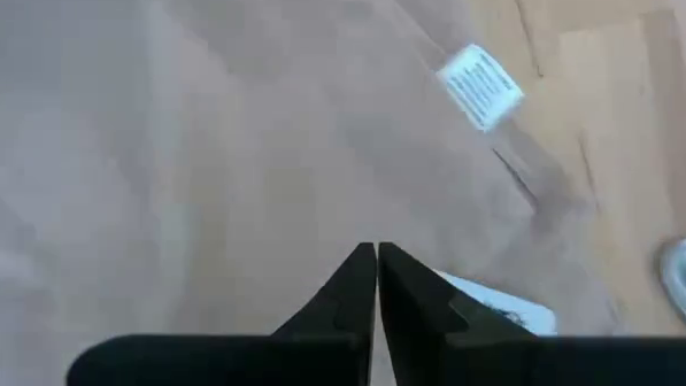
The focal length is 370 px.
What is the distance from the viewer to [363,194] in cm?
13.2

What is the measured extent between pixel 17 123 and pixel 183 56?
0.213 feet

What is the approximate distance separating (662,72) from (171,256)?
0.624ft

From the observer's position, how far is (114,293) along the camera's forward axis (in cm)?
12.9

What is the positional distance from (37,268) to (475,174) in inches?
6.28

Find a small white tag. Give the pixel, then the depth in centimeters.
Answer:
(480, 86), 13.5 centimeters

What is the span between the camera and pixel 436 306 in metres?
0.07

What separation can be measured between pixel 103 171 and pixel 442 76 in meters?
0.13

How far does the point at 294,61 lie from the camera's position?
135 mm

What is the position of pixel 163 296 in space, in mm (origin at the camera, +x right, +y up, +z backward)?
(-63, -37, -129)

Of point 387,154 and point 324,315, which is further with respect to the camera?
point 387,154

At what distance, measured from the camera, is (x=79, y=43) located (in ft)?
0.44

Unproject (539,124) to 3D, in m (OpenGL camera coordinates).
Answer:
(0.071, 0.025, -0.135)

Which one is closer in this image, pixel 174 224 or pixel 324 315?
pixel 324 315

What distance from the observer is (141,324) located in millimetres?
129

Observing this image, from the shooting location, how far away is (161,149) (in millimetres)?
133

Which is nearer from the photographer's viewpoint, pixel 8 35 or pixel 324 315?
pixel 324 315

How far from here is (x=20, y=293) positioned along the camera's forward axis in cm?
12.9
